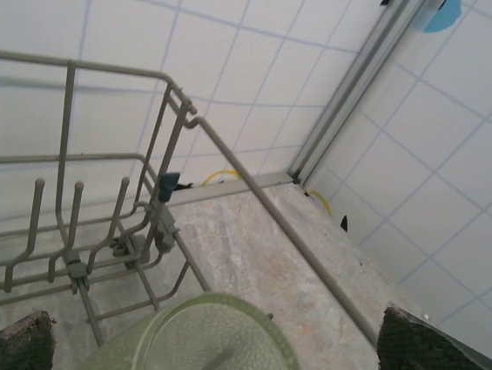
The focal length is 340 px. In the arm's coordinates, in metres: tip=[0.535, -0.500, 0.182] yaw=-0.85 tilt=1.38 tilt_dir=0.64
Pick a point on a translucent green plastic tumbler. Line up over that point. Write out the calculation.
Translucent green plastic tumbler: pixel (204, 366)
Going straight down, the gripper lands at: (203, 347)
Offset right in the picture ~ 0.001 m
Offset up in the picture ~ -0.005 m
Picture right, in the arm's axes = (cos(yaw), sin(yaw)) = (cos(-0.85), sin(-0.85)) = (0.660, -0.751)
Picture up, in the arm's axes = (-sin(yaw), cos(yaw)) = (0.751, 0.660)
Move = offset right * picture right + offset up * picture up = 0.001 * (0.660, -0.751) + (-0.005) * (0.751, 0.660) = (-0.003, -0.004) m
Target = tip + move = (0.535, -0.500) + (-0.003, -0.004) = (0.532, -0.504) m
Length of the move = sqrt((-0.003)**2 + (-0.004)**2) = 0.005 m
Lined up before moving (within 0.02 m)? 0.005 < 0.02, so yes
